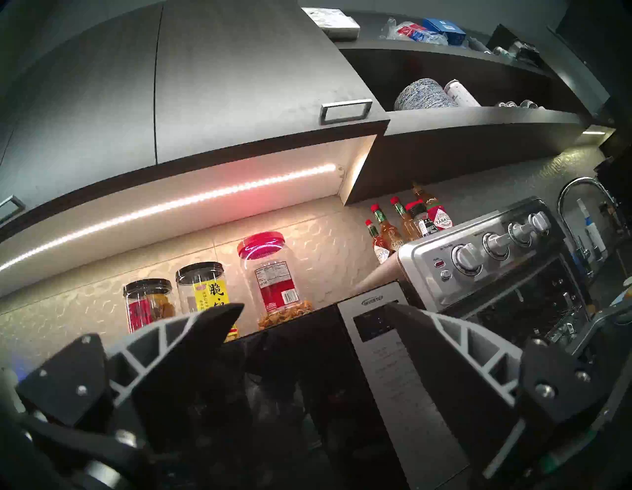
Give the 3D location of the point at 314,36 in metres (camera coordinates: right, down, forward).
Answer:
(-0.002, -0.566, 0.582)

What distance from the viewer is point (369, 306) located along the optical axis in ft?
0.91

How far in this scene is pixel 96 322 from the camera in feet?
1.81

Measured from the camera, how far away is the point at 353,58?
701 millimetres

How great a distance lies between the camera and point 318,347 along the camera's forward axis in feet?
0.82

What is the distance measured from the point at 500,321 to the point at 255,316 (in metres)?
0.66

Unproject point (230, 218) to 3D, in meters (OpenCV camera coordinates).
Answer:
(-0.247, -0.074, 0.690)

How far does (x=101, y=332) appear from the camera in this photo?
54.6 centimetres

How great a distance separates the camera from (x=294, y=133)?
16.90 inches

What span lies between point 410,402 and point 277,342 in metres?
0.16

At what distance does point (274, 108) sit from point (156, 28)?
0.56 metres

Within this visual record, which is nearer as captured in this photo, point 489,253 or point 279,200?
point 489,253

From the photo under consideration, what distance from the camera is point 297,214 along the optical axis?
2.492 feet

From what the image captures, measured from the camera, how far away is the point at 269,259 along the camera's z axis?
0.54 meters

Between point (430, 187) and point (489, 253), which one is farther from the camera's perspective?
point (430, 187)

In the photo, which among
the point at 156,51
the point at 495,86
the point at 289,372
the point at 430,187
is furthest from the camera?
the point at 495,86

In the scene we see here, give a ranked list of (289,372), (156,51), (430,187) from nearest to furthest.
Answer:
(289,372) → (156,51) → (430,187)

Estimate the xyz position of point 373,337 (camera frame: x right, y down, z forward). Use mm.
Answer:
(65, 105, 263)

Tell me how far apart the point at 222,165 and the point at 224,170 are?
0.02 metres

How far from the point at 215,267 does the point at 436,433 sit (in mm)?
445

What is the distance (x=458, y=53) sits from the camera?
2.597 feet

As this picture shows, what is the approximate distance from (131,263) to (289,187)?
1.650 ft

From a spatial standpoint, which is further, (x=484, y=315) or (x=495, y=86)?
(x=495, y=86)
